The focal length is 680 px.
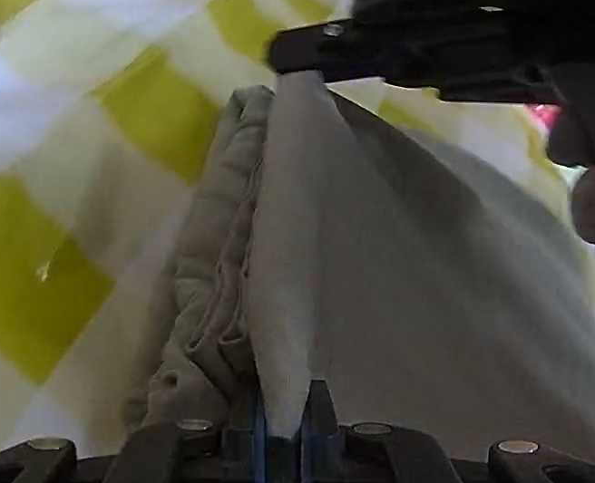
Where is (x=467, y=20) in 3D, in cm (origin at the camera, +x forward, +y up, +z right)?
(20.3, 7.0, 5.4)

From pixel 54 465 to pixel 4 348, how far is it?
0.259 feet

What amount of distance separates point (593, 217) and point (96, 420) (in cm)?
14.9

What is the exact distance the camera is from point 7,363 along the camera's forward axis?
0.154 metres

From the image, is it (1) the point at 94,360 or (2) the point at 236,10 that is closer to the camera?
(1) the point at 94,360

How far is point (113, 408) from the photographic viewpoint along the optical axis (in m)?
0.169

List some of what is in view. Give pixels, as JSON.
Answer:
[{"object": "grey pants", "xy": [458, 258]}]

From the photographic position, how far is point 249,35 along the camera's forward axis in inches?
13.38

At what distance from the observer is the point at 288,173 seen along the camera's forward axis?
0.183 meters

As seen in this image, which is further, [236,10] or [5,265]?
[236,10]

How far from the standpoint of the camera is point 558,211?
414 millimetres

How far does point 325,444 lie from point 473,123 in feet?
1.183

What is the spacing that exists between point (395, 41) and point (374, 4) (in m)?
0.021

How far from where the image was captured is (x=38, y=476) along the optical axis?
0.084 metres

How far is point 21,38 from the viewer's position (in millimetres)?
247

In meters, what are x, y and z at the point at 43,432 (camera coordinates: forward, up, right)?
(0.146, -0.045, -0.059)

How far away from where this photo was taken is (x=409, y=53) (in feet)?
0.759
